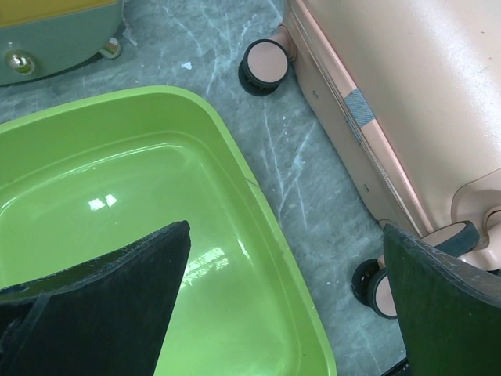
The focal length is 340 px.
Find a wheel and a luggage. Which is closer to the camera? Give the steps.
Wheel: at (265, 62), depth ≈ 38.6 cm
Luggage: at (468, 94), depth ≈ 23.0 cm
Compare the depths: 23.0 < 38.6
Closer: luggage
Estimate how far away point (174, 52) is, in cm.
42.2
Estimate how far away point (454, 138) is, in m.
0.237
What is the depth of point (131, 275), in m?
0.098
